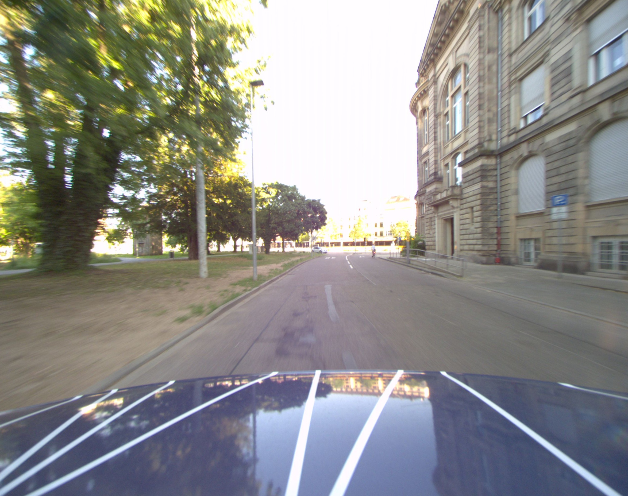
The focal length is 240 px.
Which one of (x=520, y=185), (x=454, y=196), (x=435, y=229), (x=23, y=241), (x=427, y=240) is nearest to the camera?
(x=520, y=185)

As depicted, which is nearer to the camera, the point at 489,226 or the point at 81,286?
the point at 81,286

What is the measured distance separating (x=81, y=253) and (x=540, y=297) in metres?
16.1

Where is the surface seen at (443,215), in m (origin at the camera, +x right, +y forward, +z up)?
(10.03, 18.71, 2.50)

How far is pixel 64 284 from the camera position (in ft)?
27.1

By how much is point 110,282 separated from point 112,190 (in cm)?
458

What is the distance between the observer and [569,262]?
33.3 feet

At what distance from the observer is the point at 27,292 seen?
23.5 ft

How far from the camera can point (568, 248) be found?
1033 centimetres

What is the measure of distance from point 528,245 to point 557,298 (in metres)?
6.76

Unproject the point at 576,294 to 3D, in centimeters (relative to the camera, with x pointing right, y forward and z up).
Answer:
(835, 759, -149)

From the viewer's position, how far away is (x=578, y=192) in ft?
32.6

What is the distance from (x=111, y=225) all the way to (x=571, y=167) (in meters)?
20.3

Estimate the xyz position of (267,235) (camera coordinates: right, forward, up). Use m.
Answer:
(-6.62, 34.75, 1.82)

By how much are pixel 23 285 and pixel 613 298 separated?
17933 millimetres

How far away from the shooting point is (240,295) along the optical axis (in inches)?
316

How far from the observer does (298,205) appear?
105 feet

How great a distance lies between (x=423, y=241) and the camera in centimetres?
2438

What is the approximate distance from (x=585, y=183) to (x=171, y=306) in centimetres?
1581

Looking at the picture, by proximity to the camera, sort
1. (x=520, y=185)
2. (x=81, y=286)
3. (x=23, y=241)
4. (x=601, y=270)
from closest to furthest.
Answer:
(x=81, y=286)
(x=601, y=270)
(x=520, y=185)
(x=23, y=241)

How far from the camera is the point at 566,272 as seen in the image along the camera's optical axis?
10236 mm

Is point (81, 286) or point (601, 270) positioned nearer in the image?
point (81, 286)

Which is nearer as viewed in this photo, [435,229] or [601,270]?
[601,270]
